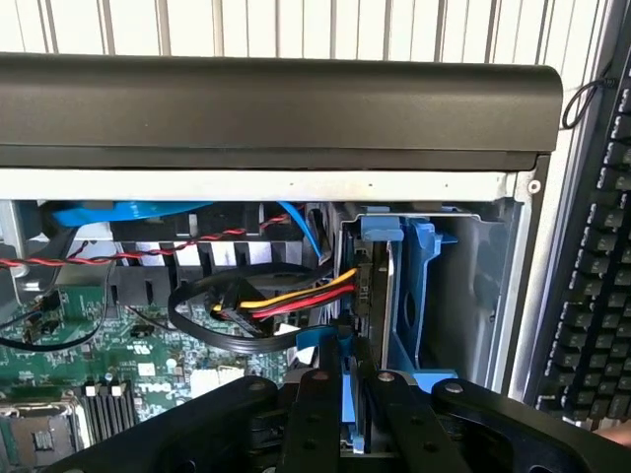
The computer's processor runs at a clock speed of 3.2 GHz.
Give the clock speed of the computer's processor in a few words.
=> 3.2 GHz
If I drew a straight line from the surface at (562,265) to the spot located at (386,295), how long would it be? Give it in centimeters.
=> 23.9
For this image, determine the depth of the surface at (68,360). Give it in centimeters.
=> 32.1
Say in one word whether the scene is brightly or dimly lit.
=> Bright
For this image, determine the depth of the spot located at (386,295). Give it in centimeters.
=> 17.6
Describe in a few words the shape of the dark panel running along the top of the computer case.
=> Long rectangle with rounded corners
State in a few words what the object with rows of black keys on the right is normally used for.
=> Typing on a computer
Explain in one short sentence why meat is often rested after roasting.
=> Resting helps the meat keep its juices when it is sliced.
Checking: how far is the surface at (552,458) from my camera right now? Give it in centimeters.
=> 7.8
